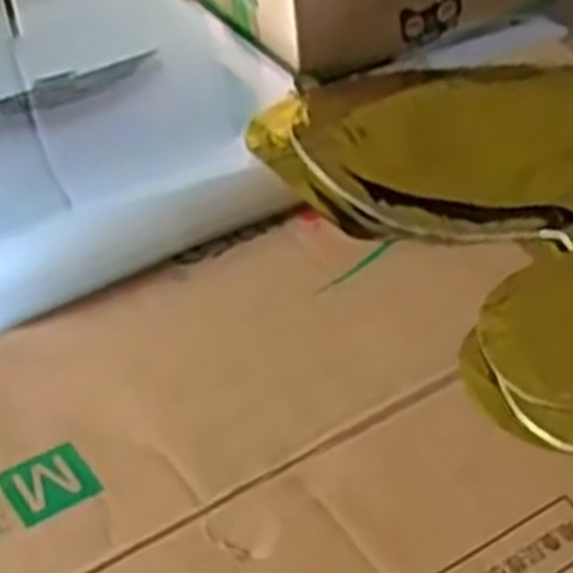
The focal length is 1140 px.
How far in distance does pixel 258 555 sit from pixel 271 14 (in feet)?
1.136

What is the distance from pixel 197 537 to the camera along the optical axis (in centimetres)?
43.2

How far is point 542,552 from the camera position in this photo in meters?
0.419

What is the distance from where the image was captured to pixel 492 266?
54.2cm

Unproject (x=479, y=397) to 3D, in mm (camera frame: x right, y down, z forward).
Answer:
(82, 47, 477)

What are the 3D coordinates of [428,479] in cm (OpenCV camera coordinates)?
(5.7, 7.7, 44.9)

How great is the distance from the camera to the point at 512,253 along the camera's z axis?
0.551 meters

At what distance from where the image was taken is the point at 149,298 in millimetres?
543

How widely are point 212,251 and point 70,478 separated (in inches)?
5.99

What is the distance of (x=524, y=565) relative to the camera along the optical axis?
415 millimetres

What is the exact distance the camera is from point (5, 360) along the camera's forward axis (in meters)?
0.518

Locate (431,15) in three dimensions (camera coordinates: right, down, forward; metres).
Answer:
(0.085, -0.155, 0.680)

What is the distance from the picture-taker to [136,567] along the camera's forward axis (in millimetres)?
424

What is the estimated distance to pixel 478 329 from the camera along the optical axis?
50.6 centimetres

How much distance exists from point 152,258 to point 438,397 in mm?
166

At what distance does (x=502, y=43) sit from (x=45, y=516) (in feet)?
1.365
